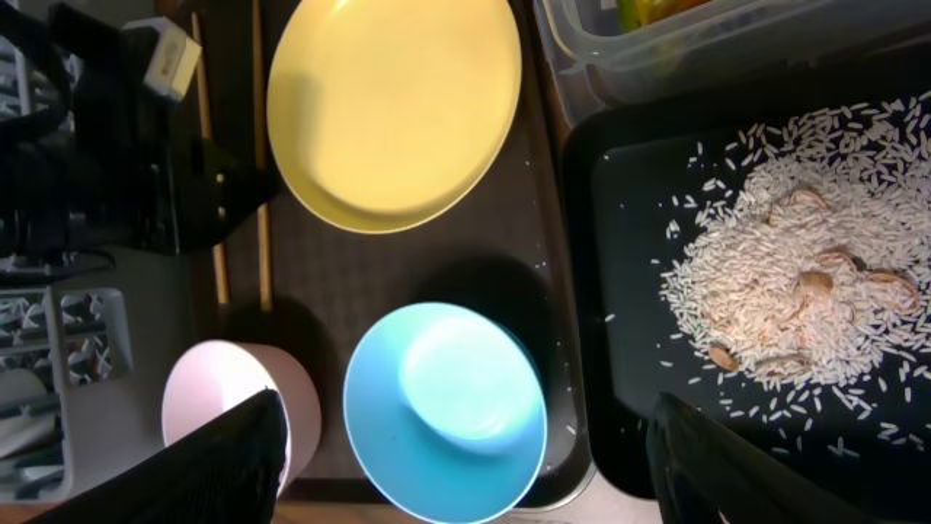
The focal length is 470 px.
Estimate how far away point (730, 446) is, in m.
0.07
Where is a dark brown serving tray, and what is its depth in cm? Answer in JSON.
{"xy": [483, 261], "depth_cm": 29.2}
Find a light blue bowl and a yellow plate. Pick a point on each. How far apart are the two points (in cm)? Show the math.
Light blue bowl: pixel (444, 408), depth ≈ 29.6 cm
Yellow plate: pixel (396, 79), depth ≈ 31.3 cm
Difference in the image plane ≈ 21.5 cm
Depth difference = 31.3 - 29.6 = 1.7 cm
Distance = sqrt(difference in the image plane^2 + depth difference^2) = sqrt(21.5^2 + 1.7^2) = 21.6 cm
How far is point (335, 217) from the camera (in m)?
0.32
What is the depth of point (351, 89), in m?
0.33
